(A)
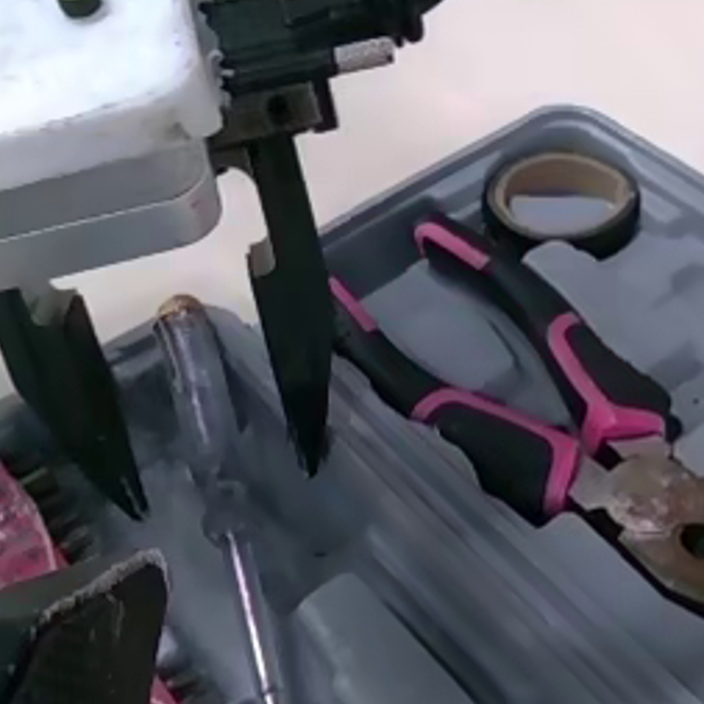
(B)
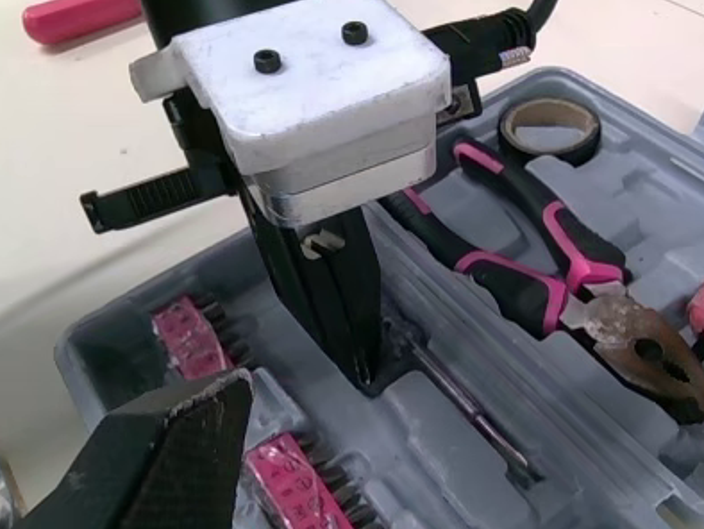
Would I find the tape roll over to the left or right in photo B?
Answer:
Right
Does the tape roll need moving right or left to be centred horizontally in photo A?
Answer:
Left
